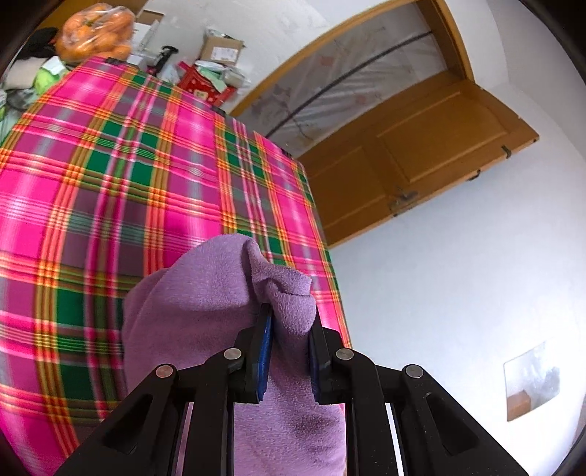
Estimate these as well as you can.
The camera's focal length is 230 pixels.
camera-nearest of pixel (290, 157) and pixel (248, 119): pixel (290, 157)
proximity winner pixel (278, 163) vs pixel (406, 222): pixel (278, 163)
estimated depth of pixel (213, 289) (cm): 11.9
viewer distance to pixel (175, 421) (cm): 4.9
